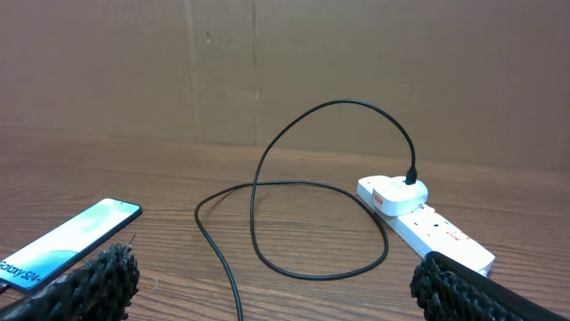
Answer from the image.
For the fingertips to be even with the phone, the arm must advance one hundred seventy-three millimetres.
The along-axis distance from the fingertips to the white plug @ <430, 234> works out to two hundred nine millimetres.
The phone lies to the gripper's left.
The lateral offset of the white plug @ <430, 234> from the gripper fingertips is one hundred seventy-eight millimetres right.
